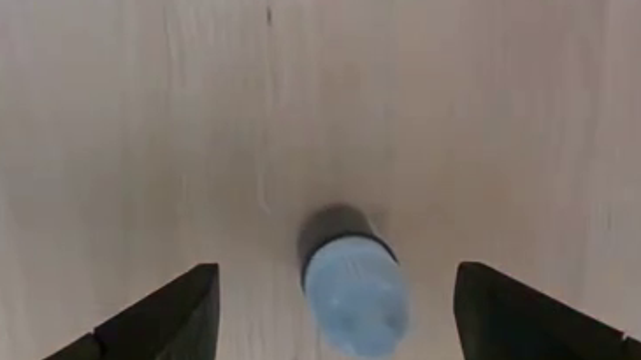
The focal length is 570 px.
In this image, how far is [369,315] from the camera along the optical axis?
0.315 ft

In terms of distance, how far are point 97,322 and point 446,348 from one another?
0.09m

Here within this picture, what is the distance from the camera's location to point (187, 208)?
0.13m

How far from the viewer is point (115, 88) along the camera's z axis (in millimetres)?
125

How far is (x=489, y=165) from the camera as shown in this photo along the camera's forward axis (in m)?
0.13

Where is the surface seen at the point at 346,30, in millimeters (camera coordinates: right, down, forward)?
(6, -33, 127)

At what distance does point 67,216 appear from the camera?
129 millimetres

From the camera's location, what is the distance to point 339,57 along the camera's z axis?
0.418 ft

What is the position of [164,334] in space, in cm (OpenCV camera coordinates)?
(-2.0, 2.0, 7.2)

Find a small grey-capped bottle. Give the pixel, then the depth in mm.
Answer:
(353, 280), 96 mm

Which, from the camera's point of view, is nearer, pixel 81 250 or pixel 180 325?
pixel 180 325

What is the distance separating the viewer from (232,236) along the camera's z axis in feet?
0.43

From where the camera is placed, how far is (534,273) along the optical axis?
139 millimetres

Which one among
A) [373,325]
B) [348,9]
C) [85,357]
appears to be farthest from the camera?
[348,9]

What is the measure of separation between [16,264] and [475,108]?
113 mm

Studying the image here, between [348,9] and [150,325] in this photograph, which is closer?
[150,325]

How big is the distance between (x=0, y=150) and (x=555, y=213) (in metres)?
0.13
